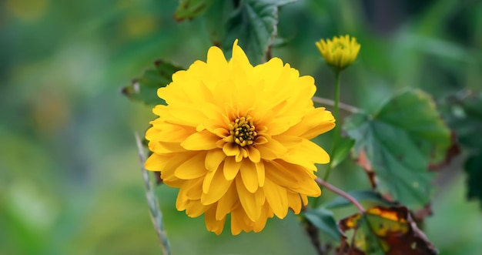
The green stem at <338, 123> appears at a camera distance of 411 mm.
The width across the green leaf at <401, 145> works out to 45 mm.
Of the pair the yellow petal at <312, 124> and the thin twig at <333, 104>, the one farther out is the thin twig.
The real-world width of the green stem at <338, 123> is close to 2 mm.
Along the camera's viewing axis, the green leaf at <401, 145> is 428 mm out.
